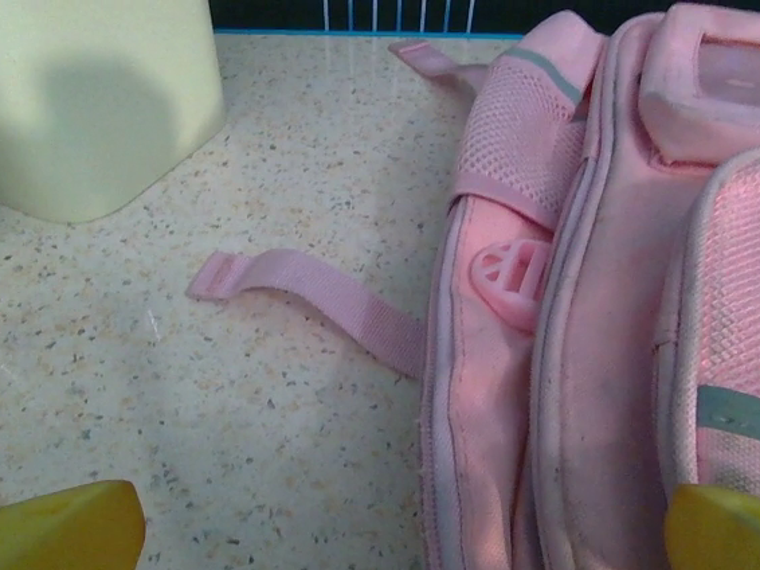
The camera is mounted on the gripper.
(1) teleop check: sideways distance from claw to the pink strap at x=388, y=335?
Solution: left: 0.5 centimeters
(2) Forward distance along the tool axis, fingertips to the pink strap at x=388, y=335?
[A] 30.8 centimeters
[B] 10.6 centimeters
[C] 18.1 centimeters
Solution: [B]
